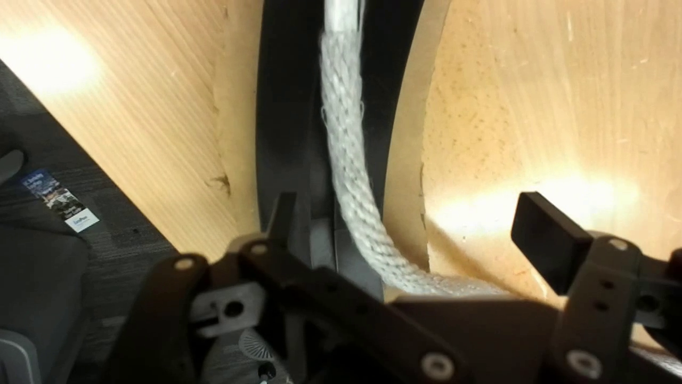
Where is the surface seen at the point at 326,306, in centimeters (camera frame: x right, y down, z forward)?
(-0.3, 2.4, 8.3)

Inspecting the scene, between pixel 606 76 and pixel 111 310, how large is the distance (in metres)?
1.556

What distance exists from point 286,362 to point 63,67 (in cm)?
20.7

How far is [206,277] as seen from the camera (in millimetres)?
105

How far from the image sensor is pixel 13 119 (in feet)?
3.510

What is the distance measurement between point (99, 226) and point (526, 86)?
1327 mm

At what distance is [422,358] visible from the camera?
6.7cm

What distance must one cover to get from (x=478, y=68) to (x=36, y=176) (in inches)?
52.48

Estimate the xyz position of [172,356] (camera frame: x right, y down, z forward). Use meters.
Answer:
(-0.033, 0.032, 0.076)

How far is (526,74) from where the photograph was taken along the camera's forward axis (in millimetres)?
227

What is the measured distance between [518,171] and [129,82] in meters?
0.241

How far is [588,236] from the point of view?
12.5cm

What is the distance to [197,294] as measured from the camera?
0.324 ft

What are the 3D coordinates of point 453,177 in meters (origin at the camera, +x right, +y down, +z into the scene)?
(0.072, -0.010, 0.254)

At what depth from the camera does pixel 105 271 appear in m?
1.290

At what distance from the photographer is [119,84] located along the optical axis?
0.216m

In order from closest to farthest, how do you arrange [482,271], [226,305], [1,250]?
[226,305] → [482,271] → [1,250]

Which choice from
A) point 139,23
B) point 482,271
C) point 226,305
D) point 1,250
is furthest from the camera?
point 1,250

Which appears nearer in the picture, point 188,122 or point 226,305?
point 226,305

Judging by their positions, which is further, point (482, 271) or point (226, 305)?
point (482, 271)

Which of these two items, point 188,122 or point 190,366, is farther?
point 188,122

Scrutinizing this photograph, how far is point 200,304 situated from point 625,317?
97 mm

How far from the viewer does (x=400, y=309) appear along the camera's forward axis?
0.293ft
